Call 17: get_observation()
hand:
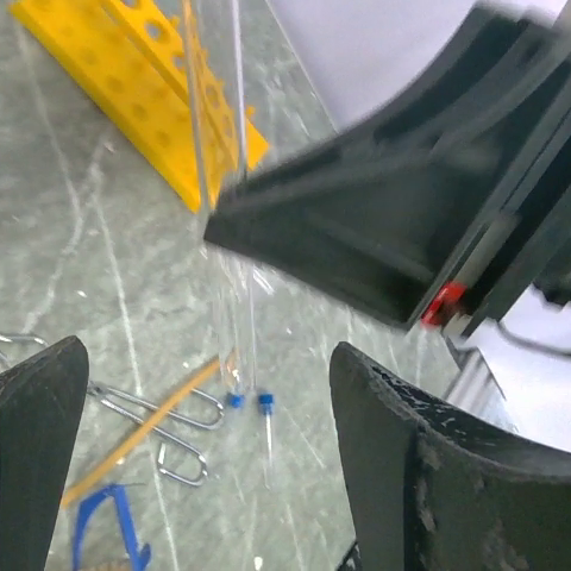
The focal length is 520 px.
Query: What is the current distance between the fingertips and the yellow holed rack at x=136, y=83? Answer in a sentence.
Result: Measured from the fingertips, the yellow holed rack at x=136, y=83 is 389 mm away.
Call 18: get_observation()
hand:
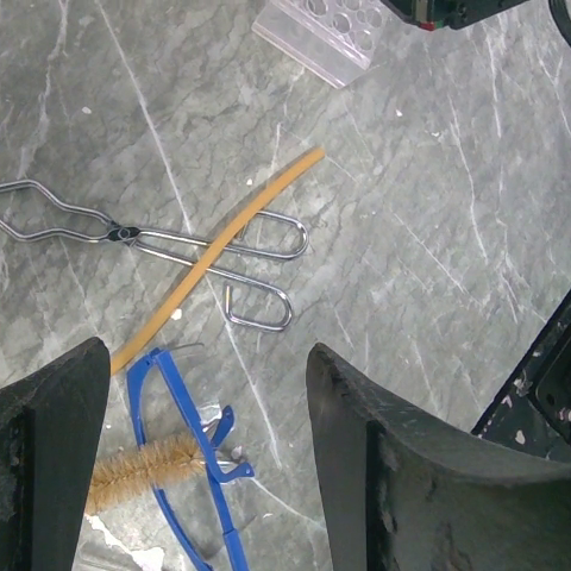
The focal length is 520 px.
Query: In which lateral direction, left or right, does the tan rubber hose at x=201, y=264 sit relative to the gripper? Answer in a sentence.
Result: From the hand's current position, the tan rubber hose at x=201, y=264 is to the left.
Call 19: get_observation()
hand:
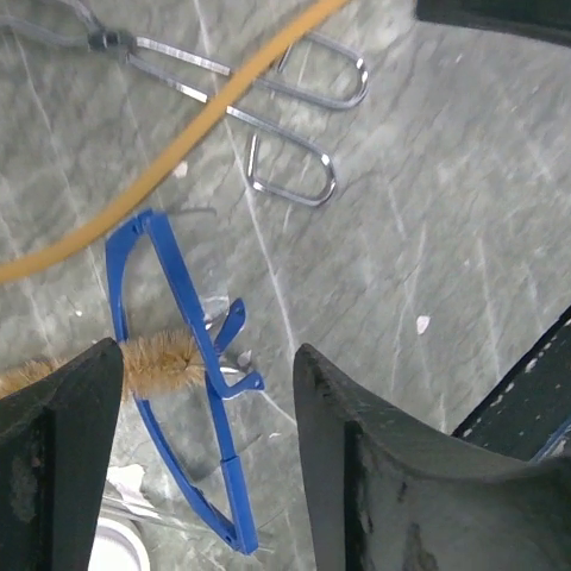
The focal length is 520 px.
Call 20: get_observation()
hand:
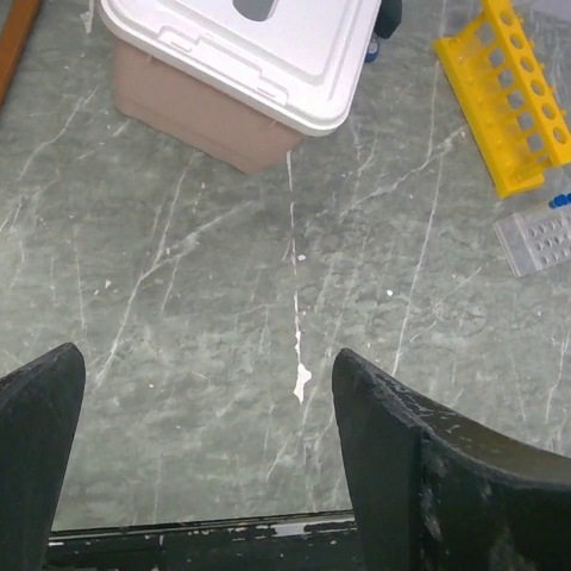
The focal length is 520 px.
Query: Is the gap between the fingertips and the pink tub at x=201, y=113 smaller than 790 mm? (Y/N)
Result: Y
